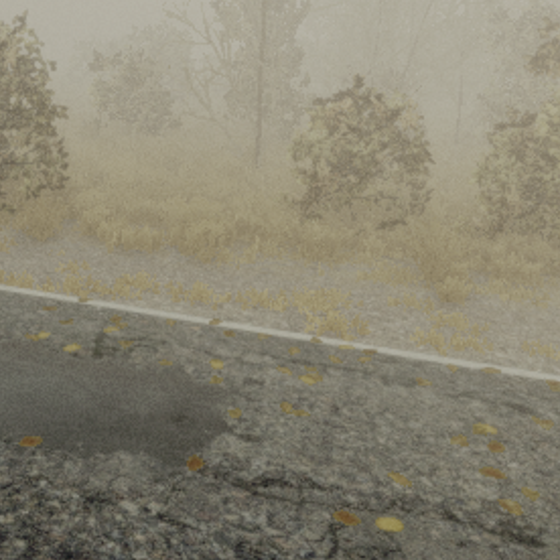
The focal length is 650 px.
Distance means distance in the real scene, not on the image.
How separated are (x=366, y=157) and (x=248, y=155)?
15.2ft

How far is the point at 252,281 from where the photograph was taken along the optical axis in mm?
8259

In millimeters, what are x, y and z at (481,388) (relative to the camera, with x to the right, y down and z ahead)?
(1561, 828, 5878)

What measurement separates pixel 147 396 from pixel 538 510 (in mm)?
2613

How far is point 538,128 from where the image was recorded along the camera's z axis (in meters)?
9.48

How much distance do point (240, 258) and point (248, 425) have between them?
4.22 meters

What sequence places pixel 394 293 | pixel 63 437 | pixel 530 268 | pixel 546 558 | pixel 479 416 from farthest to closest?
pixel 530 268 → pixel 394 293 → pixel 479 416 → pixel 63 437 → pixel 546 558

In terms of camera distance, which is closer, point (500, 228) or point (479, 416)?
point (479, 416)

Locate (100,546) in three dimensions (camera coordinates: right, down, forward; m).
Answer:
(-0.99, 1.40, 3.55)

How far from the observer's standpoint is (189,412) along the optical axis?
4893mm

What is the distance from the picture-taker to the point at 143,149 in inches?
580

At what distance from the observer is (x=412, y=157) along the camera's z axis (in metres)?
10.3

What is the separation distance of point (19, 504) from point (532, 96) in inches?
616

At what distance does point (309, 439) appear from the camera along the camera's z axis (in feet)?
15.7

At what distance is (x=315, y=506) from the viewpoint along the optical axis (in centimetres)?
412

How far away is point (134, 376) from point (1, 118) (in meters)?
7.20

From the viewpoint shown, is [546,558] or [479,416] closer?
[546,558]

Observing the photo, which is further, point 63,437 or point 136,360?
point 136,360

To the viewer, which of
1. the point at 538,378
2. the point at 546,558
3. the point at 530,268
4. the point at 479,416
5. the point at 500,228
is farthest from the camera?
the point at 500,228

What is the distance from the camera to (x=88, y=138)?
14.9 meters

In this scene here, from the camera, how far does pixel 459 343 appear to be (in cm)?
683

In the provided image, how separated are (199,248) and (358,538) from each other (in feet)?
18.5

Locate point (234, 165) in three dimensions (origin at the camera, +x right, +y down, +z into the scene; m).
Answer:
(-1.04, -2.50, 13.76)
